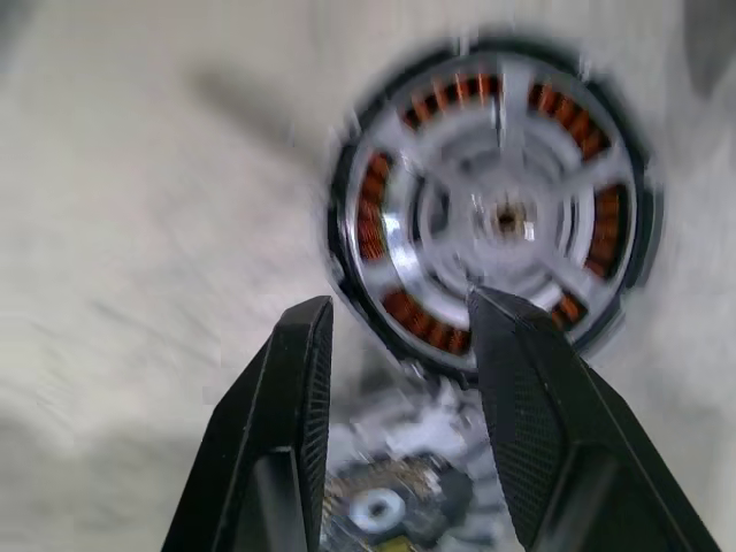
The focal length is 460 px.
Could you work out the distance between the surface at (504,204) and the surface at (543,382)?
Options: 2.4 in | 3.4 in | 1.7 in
2.4 in
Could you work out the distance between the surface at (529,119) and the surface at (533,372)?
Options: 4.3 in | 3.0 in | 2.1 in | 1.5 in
3.0 in
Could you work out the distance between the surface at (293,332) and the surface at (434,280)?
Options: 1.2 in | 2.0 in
2.0 in
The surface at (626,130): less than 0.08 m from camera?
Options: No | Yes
No
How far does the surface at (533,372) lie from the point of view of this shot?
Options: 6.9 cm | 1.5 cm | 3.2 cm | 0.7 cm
6.9 cm
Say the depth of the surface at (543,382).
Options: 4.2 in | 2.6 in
2.6 in
